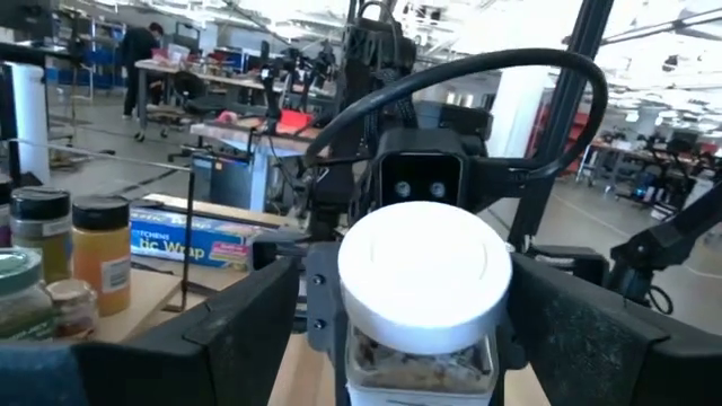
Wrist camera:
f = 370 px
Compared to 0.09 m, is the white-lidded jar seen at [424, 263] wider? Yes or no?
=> No.
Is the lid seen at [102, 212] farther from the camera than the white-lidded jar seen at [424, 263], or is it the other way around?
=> lid
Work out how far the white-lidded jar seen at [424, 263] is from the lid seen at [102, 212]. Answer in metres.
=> 0.343
